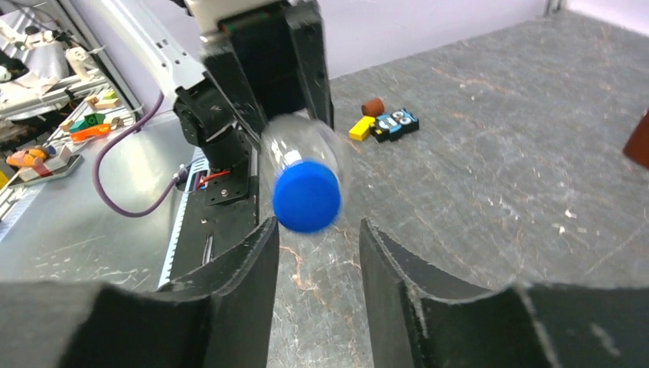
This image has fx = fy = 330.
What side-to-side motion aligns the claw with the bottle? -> 0.6cm left
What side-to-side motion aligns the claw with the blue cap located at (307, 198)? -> 0.5cm left
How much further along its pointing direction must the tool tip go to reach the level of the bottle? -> roughly 1.4cm
